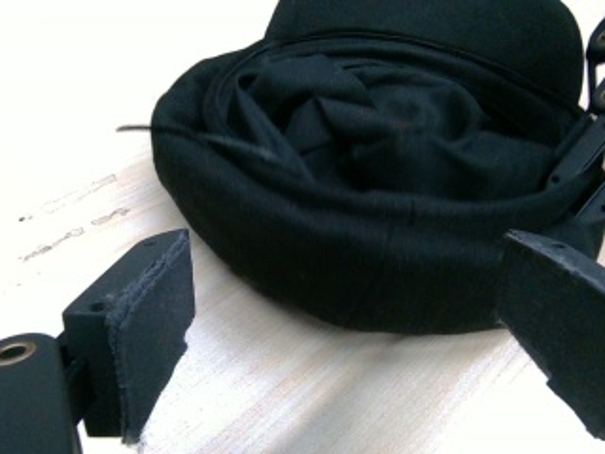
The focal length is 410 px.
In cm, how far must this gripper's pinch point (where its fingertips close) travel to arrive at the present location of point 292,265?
4.7

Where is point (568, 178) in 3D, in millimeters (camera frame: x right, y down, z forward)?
(108, -20, 163)

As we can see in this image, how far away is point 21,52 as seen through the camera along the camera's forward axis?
306 millimetres

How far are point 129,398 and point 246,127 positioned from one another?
0.405ft

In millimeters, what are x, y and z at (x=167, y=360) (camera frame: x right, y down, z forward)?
(-28, 28, 86)

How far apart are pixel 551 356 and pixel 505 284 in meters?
0.019

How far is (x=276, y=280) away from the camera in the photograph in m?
0.169

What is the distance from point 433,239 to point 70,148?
0.215m

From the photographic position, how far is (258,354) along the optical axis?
17.4 cm

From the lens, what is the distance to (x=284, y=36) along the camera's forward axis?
9.52 inches

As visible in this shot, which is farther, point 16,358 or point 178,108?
point 178,108

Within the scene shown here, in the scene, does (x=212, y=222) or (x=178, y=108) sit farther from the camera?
(x=178, y=108)

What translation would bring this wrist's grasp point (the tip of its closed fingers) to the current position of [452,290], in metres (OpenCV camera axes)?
(0.045, 0.016, 0.040)

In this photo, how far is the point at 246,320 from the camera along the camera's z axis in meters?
0.184

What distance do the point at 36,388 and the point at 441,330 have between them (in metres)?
0.151

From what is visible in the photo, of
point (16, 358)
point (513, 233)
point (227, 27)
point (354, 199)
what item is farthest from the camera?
point (227, 27)

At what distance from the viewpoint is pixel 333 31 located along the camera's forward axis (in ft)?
0.778

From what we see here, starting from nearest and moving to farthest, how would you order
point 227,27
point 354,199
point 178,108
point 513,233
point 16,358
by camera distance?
point 16,358
point 513,233
point 354,199
point 178,108
point 227,27

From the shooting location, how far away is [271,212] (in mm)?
149

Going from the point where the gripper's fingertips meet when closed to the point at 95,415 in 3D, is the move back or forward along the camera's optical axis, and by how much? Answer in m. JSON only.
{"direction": "back", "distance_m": 0.043}

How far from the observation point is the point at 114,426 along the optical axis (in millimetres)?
71

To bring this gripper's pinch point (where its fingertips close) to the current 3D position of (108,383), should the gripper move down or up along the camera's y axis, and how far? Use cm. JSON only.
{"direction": "down", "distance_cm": 1.8}

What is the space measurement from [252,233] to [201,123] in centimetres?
6.5

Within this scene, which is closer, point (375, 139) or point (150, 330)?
point (150, 330)

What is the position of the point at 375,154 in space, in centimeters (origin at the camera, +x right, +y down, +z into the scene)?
(3.0, -3.0, 16.8)

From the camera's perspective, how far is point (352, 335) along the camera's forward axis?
0.183m

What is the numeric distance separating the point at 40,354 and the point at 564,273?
3.60 inches
